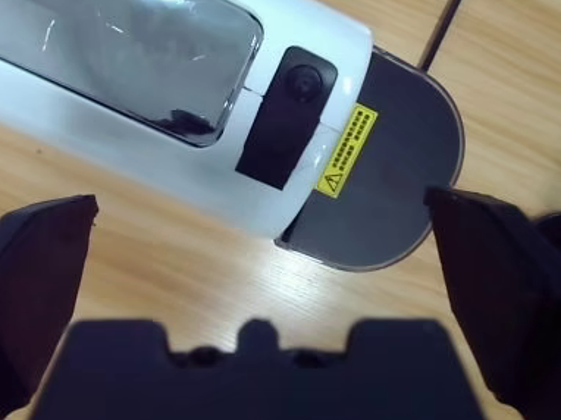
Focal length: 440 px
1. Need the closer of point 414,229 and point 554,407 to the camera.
point 554,407
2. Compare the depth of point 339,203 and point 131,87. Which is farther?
point 339,203
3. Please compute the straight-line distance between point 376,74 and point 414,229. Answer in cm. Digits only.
7.7
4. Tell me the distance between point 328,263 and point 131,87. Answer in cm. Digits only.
12.3
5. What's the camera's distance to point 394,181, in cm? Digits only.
21.5
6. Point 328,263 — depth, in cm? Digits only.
21.7
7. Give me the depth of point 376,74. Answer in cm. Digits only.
20.8
